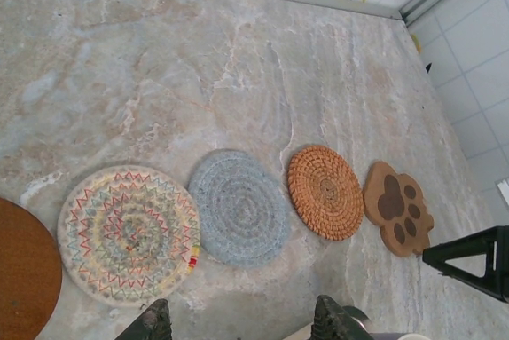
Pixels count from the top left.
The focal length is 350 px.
If this photo were mirrored left-to-right, would the orange wicker round near x=325, y=192 then appear to the left of the multicoloured woven round near x=129, y=233?
[A] no
[B] yes
Answer:
[B] yes
Imagine looking back at the camera from the far side of the scene. Would the multicoloured woven round near x=129, y=233 be on your left or right compared to the orange wicker round near x=325, y=192?
[A] right
[B] left
Answer:
[A] right
By the rule that equal-sized things look smaller with distance, which of two equal-sized objects at these positions would seem largest, the multicoloured woven round near x=129, y=233 or the orange wicker round near x=325, y=192?
[A] the orange wicker round
[B] the multicoloured woven round
Answer:
[B] the multicoloured woven round
